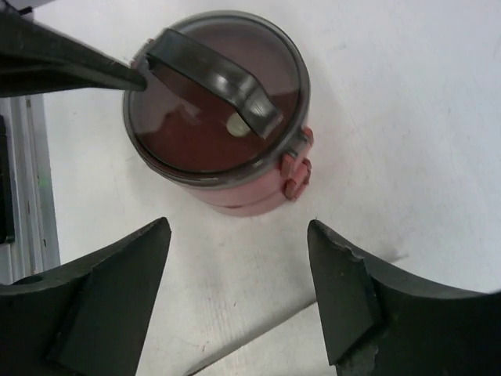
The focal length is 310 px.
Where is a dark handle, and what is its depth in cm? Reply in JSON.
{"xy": [192, 59], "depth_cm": 19.8}
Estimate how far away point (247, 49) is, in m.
0.233
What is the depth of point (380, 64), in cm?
37.4
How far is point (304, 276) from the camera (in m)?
0.330
